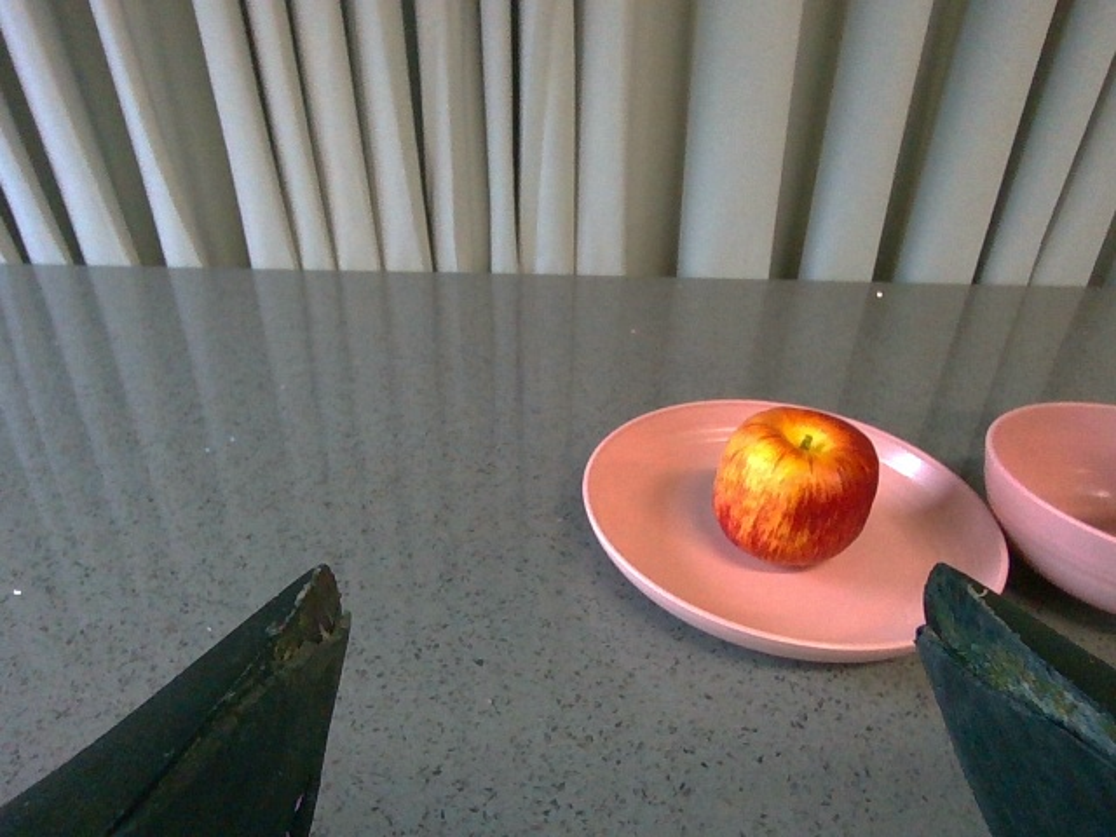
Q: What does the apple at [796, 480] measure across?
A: I'd estimate 66 millimetres.
